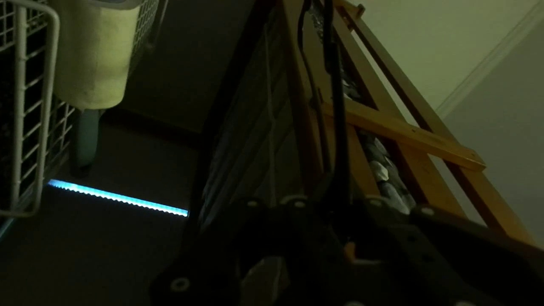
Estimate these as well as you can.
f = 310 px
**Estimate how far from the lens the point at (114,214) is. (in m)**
1.270 meters.

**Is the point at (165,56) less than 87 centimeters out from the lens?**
Nope.

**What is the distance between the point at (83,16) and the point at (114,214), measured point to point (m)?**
1.200 meters.

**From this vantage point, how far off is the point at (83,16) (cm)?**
24.0 centimeters.

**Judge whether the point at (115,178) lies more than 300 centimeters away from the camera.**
Nope.

